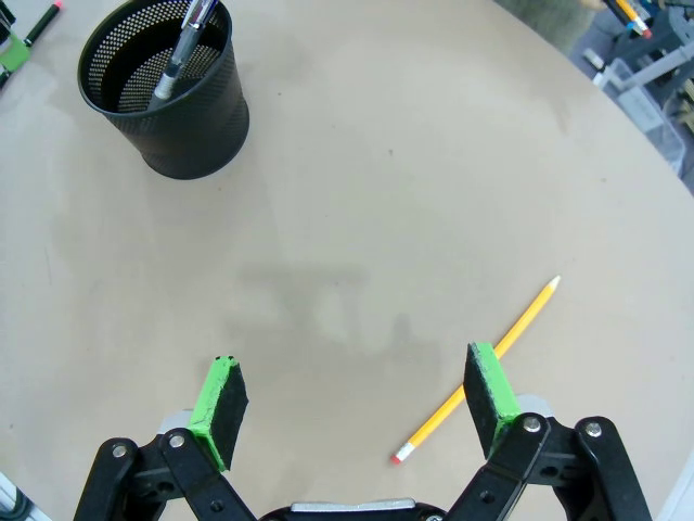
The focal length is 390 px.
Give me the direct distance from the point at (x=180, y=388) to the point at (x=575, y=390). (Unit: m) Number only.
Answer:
0.291
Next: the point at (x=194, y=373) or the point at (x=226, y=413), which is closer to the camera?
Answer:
point at (x=226, y=413)
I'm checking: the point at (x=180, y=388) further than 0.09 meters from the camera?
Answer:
yes
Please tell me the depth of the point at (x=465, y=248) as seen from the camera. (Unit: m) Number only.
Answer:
0.263
